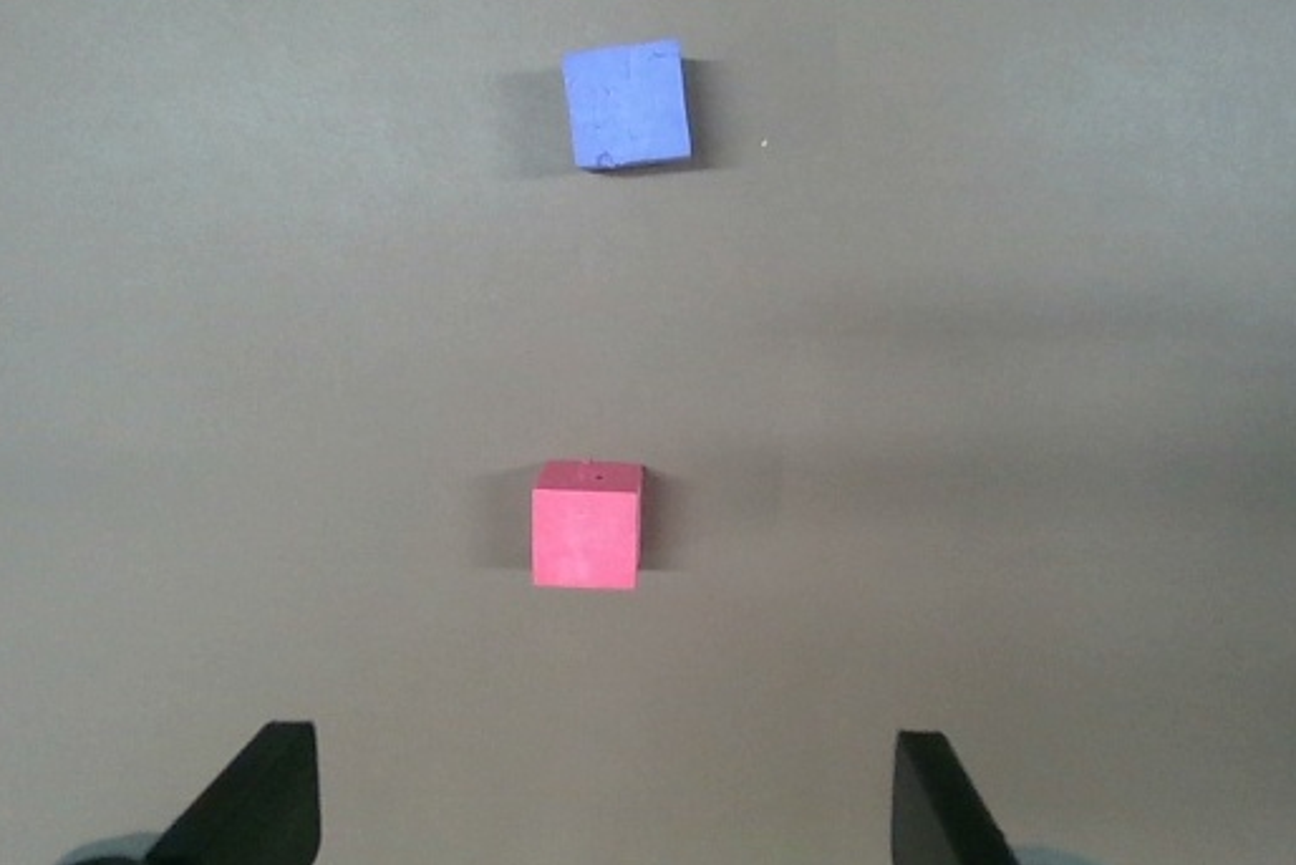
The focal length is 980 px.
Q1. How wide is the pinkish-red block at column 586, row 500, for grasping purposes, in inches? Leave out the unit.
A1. 2.4

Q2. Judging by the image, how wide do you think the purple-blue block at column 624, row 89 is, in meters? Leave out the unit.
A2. 0.059

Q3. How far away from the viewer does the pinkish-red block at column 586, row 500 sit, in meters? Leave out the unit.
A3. 0.558

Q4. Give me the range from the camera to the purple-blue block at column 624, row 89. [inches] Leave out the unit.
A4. 20.0

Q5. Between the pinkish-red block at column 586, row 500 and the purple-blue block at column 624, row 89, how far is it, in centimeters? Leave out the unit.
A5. 22.5

